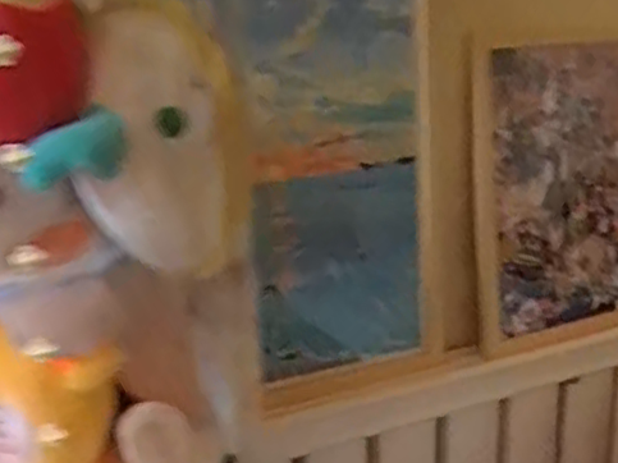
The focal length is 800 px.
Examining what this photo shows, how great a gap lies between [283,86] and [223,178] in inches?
14.57

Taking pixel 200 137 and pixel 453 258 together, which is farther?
pixel 453 258

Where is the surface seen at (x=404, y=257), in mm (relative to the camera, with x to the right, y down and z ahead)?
(120, 33, 1002)

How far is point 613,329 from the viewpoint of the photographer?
1.113m

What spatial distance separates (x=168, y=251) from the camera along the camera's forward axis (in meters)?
0.545

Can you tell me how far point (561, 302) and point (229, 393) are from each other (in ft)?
2.004

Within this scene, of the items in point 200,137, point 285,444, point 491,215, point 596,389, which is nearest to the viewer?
point 200,137

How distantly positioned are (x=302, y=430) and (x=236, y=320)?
1.191 feet

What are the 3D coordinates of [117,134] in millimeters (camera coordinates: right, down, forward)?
(-110, -55, 464)

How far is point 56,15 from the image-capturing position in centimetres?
48.4

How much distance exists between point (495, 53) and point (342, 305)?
37.1cm

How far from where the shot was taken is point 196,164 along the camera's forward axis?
1.698 feet

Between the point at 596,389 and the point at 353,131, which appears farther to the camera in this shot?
the point at 596,389

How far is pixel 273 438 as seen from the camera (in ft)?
2.964

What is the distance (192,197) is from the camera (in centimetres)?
52.8

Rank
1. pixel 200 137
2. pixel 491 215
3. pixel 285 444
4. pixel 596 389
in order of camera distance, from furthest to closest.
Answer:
pixel 596 389, pixel 491 215, pixel 285 444, pixel 200 137

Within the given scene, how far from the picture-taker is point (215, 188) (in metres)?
0.535

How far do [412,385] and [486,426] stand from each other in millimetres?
134

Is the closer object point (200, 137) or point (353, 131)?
point (200, 137)

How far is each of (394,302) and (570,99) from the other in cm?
35.6

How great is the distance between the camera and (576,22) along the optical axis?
105.8 centimetres

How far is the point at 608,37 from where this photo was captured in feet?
3.513

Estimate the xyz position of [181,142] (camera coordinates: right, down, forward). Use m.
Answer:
(-0.080, -0.055, 0.503)
